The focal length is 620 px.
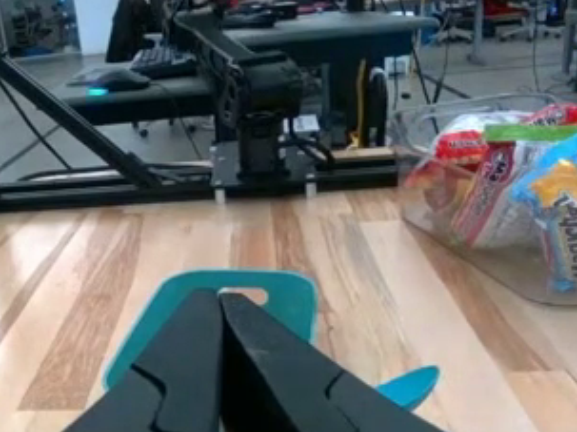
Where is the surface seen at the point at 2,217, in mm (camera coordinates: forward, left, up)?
(732, 359, -2)

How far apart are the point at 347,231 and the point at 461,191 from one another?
13.1 cm

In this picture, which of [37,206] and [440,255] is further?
[37,206]

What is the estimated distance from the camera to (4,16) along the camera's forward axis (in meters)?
4.44

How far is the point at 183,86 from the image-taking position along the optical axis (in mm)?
1208

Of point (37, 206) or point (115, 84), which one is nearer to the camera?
point (37, 206)

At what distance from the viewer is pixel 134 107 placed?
1.19 m

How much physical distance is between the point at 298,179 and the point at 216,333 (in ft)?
2.22

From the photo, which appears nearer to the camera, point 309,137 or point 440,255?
point 440,255

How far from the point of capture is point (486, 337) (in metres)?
0.46

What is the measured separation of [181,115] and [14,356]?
829mm

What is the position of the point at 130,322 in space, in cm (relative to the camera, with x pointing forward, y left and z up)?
(48.7, 12.7, -8.6)

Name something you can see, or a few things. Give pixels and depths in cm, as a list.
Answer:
- red noodle pack (482,170): 54.0 cm

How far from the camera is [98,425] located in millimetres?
59

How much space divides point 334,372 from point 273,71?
0.68 meters

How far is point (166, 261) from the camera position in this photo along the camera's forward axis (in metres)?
0.59

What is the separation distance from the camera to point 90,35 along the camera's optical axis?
4.62m

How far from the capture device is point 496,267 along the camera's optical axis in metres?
0.55
